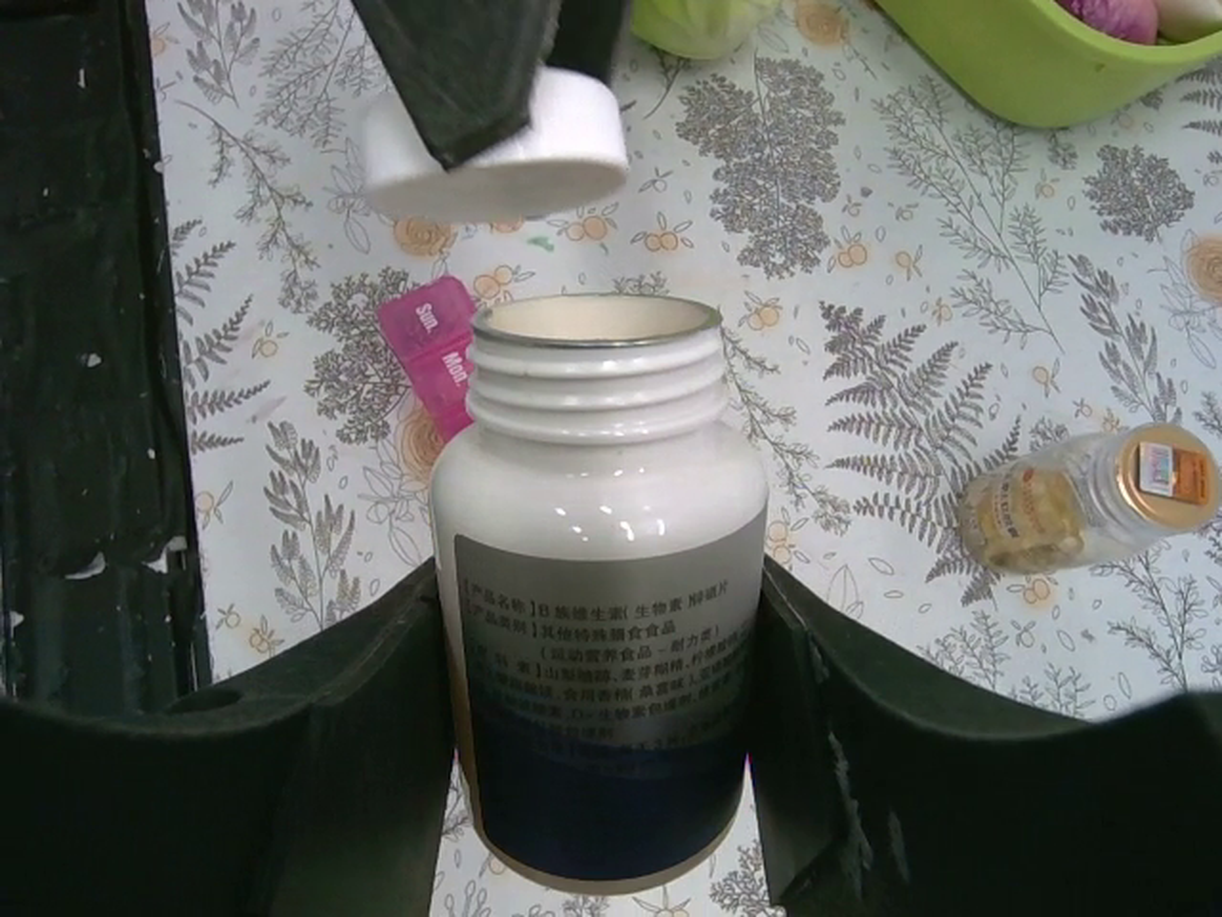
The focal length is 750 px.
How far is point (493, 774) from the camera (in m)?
0.112
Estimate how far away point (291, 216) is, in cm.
35.1
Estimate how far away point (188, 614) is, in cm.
30.7
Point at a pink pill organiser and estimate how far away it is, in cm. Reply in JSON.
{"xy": [426, 323], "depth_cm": 32.0}
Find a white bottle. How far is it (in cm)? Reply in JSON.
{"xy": [600, 505], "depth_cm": 9.2}
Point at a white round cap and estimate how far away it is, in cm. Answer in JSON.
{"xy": [562, 163], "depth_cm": 9.9}
